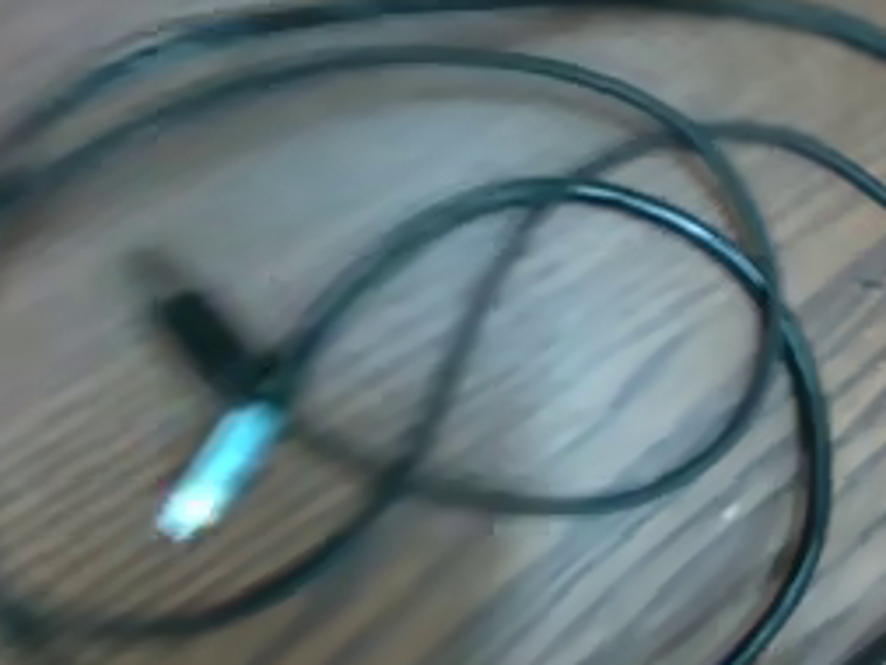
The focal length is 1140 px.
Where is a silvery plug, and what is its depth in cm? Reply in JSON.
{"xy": [215, 467], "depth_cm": 22.1}
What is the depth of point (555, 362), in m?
0.232
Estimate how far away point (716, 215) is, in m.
0.238
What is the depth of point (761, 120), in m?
0.239
